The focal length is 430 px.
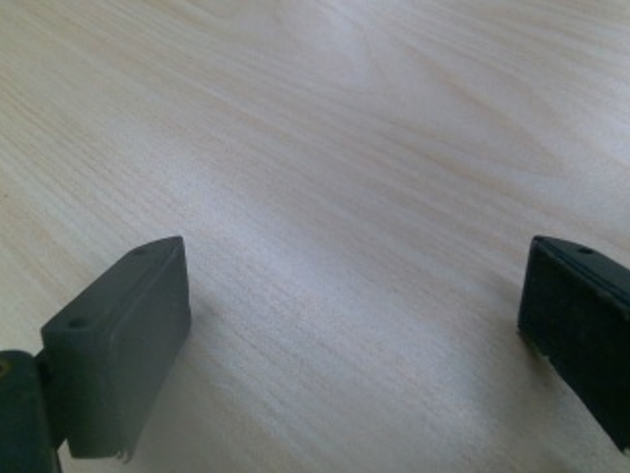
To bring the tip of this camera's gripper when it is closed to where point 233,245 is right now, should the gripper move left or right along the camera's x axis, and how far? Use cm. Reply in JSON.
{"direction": "left", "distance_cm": 3.8}

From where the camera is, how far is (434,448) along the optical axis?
11.5 cm

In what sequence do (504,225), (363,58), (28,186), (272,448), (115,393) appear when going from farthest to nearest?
(363,58)
(28,186)
(504,225)
(272,448)
(115,393)

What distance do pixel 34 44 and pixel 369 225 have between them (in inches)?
7.25

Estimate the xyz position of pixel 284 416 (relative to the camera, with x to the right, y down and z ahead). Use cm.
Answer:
(-0.9, 5.1, 12.1)

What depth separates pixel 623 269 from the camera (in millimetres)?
80

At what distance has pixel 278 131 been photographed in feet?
0.553

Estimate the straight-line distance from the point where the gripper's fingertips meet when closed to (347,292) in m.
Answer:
0.027

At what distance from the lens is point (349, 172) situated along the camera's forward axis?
0.518 ft

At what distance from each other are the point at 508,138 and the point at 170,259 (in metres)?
0.132

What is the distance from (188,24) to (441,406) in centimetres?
19.5

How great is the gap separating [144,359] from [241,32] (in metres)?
0.167

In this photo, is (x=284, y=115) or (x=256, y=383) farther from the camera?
(x=284, y=115)

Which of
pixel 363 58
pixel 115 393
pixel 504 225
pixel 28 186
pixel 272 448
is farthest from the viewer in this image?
pixel 363 58

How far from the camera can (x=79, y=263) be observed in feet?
0.484

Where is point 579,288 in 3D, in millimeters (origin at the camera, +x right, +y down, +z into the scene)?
(50, 10, 79)

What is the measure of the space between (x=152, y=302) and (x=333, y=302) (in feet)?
0.216

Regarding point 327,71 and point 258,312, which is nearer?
point 258,312

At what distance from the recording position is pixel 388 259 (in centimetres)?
14.1

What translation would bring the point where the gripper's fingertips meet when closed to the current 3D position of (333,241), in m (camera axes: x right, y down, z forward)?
(-0.003, -0.005, 0.033)

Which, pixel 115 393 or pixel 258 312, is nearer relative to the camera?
pixel 115 393

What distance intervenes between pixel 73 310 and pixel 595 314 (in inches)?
3.51

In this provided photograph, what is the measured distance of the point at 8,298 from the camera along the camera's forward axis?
0.143 metres

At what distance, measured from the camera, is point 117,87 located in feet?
0.610

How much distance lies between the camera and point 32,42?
204mm

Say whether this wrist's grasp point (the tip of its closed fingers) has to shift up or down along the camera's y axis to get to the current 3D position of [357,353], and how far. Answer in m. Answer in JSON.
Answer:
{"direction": "down", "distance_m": 0.029}

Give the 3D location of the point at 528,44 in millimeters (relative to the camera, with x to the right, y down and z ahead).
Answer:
(92, -83, 183)
